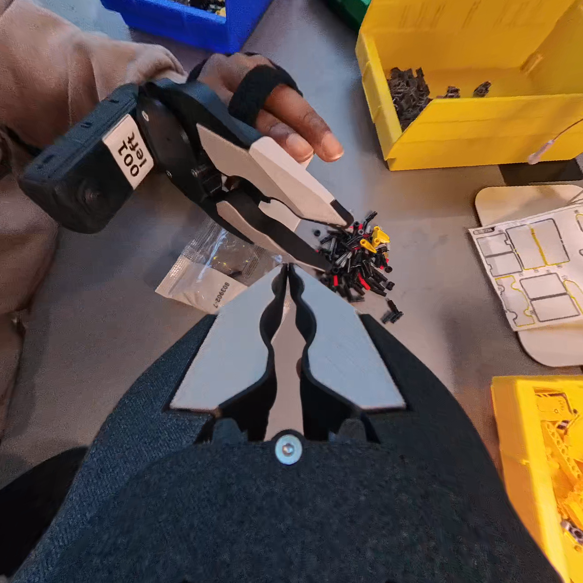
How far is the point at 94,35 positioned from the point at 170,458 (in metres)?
0.363

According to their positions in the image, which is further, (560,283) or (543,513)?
(560,283)

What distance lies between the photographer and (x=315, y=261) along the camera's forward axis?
173 mm

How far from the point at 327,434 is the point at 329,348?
0.643 ft

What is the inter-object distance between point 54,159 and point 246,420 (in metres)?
0.178

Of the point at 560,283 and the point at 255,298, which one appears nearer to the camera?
the point at 255,298

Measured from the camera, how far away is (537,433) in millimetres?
196

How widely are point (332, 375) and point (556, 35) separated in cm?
60.1

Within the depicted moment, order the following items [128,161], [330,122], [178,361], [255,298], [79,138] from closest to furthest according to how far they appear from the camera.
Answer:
[178,361]
[255,298]
[79,138]
[128,161]
[330,122]

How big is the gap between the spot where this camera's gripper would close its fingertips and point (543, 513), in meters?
0.259

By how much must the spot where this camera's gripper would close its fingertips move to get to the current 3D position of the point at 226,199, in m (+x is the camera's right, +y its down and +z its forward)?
(-0.049, -0.054, 0.030)

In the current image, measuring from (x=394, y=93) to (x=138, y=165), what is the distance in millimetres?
341

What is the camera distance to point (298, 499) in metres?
0.045

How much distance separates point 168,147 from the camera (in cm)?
17.0

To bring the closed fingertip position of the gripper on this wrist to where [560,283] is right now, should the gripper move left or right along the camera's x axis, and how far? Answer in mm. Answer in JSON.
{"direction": "right", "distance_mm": 302}

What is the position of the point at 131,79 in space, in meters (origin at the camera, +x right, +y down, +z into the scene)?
(-0.144, -0.191, 0.220)

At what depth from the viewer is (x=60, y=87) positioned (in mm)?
236

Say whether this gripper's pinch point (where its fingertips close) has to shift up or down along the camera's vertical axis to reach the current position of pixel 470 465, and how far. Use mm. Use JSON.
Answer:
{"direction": "down", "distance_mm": 52}

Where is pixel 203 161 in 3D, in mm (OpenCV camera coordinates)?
(-60, -88, 167)

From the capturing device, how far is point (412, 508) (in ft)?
0.143

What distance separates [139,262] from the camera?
0.278 m

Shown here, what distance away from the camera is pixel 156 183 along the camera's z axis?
0.309 m

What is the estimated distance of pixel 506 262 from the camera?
0.289 metres

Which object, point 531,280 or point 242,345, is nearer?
point 242,345

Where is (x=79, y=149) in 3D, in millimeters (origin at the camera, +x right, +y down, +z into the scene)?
(-124, -83, 142)

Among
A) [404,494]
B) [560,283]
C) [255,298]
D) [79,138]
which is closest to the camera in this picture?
[404,494]

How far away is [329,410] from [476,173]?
1.337 feet
